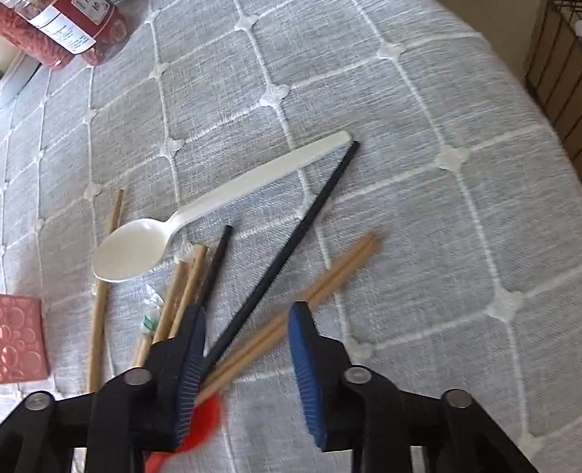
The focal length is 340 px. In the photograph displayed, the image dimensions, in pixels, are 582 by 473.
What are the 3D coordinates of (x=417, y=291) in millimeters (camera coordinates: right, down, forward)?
(55, 24, 139)

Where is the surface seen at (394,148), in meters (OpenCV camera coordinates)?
(0.050, -0.041, 0.153)

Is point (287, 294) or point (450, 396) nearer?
point (450, 396)

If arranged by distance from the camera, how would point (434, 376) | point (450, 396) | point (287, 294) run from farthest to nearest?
point (287, 294)
point (434, 376)
point (450, 396)

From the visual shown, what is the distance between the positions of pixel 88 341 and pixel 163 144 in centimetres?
14.0

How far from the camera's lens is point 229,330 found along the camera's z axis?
0.16 m

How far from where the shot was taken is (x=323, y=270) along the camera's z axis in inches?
6.04

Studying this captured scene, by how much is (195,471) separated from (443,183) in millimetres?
195

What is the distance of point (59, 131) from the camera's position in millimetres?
236

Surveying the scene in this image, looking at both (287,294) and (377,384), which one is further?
(287,294)

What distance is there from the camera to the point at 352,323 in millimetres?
145

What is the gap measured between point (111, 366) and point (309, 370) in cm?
15.2

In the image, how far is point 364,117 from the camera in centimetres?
16.0

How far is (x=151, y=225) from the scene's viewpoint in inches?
7.03

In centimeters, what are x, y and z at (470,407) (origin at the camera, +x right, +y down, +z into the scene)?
(4.7, 4.3, 7.0)

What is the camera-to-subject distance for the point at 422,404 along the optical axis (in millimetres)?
78

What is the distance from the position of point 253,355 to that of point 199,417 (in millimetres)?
48

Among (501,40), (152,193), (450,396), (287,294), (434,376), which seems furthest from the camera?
(501,40)

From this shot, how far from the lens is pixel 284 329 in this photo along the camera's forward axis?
15.1cm

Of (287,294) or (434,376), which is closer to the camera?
(434,376)

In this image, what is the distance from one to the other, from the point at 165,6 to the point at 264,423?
1.004ft

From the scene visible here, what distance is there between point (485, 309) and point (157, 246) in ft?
0.55

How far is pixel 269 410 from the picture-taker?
14.7 centimetres
